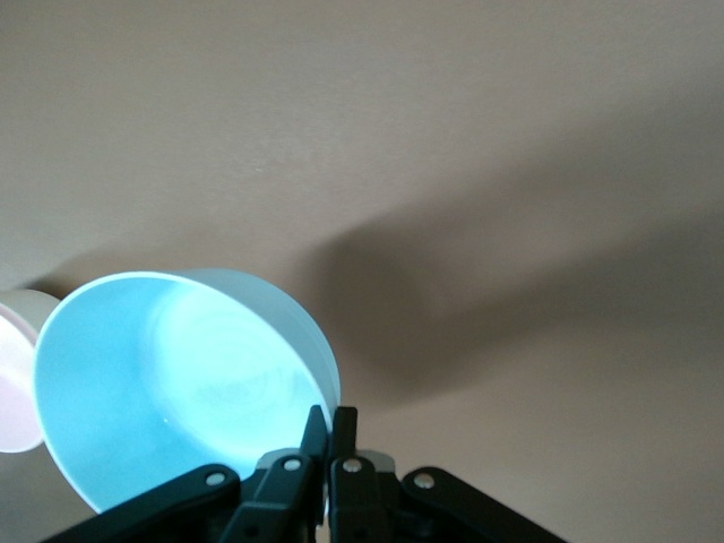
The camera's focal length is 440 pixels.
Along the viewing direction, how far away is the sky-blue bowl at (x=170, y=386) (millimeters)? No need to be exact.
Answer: The estimated depth of the sky-blue bowl at (x=170, y=386) from the camera is 200 millimetres.
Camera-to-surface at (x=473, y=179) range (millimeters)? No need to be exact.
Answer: In this image, the depth of the surface at (x=473, y=179) is roughly 247 millimetres.
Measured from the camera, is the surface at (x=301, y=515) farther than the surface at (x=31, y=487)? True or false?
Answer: False
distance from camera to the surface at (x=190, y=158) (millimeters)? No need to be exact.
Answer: The surface at (x=190, y=158) has a depth from the camera of 287 millimetres.
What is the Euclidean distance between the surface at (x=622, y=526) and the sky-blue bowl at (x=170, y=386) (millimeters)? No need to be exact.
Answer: A straight line from the surface at (x=622, y=526) to the sky-blue bowl at (x=170, y=386) would be 287 millimetres long.
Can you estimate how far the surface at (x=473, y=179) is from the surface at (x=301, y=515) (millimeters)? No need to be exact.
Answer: The vector from the surface at (x=301, y=515) to the surface at (x=473, y=179) has a length of 197 millimetres.
